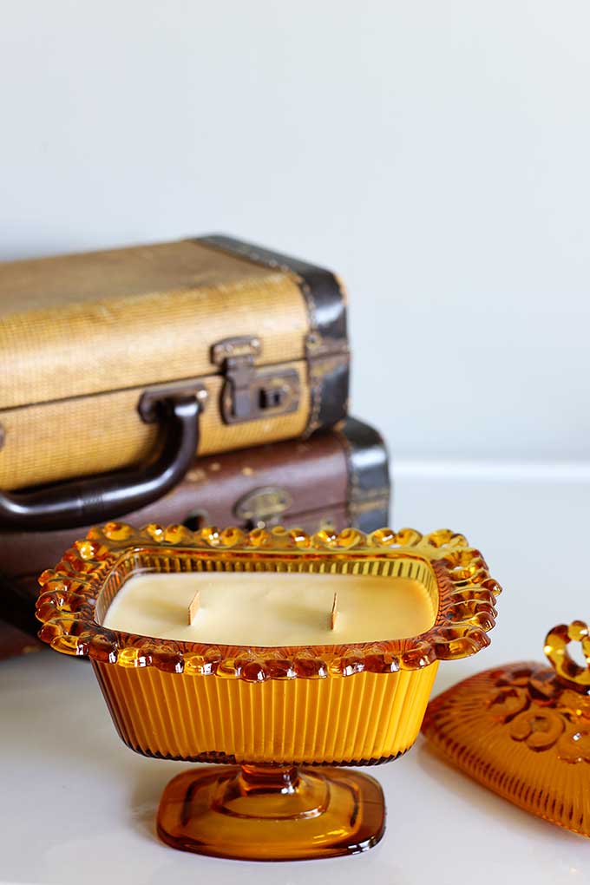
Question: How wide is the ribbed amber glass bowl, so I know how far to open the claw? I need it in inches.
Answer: Around 7.1 inches

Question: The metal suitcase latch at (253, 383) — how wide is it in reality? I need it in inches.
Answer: Around 2.0 inches

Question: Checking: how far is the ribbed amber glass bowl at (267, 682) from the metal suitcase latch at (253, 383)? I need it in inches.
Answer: Around 10.5 inches

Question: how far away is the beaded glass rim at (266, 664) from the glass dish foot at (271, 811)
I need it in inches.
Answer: Around 3.9 inches

